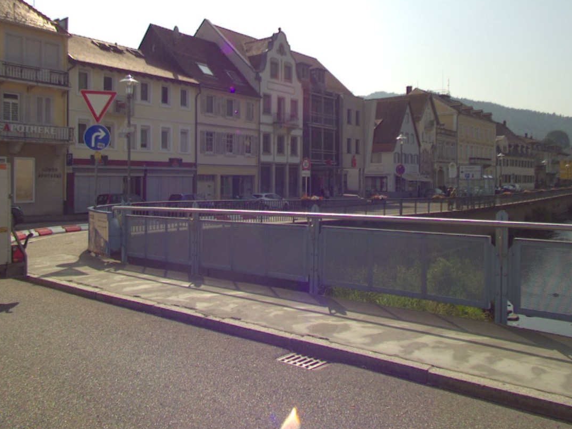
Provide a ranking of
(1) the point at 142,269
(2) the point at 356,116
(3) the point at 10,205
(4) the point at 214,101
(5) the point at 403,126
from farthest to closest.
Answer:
1. (5) the point at 403,126
2. (2) the point at 356,116
3. (4) the point at 214,101
4. (1) the point at 142,269
5. (3) the point at 10,205

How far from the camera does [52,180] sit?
29.9m

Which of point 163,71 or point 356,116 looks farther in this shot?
point 356,116

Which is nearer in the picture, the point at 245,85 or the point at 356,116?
the point at 245,85

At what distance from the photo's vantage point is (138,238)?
9190 mm

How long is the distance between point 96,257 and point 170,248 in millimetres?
2264

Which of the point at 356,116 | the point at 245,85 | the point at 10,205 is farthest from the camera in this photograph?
the point at 356,116

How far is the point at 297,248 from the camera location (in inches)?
277

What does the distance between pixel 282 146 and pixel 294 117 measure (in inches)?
110

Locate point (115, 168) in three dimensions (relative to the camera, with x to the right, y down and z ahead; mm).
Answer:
(-11129, -2908, 33564)

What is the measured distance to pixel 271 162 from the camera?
47.7 m

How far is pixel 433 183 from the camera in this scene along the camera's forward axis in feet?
267

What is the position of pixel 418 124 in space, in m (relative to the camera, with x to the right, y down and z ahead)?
(18.66, -12.52, 76.26)

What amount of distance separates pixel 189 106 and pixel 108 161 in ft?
27.5

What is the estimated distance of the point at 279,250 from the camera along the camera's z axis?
7.19 meters

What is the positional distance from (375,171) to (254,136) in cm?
2871

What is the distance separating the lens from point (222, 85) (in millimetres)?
42476

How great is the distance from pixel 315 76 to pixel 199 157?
21.3 metres

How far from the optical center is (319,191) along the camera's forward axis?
57391 millimetres

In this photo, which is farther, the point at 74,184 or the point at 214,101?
the point at 214,101

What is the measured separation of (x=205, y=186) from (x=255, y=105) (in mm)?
9018

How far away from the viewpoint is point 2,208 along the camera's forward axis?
21.2 ft

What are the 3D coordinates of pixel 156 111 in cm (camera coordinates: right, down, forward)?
(-915, -706, 3615)
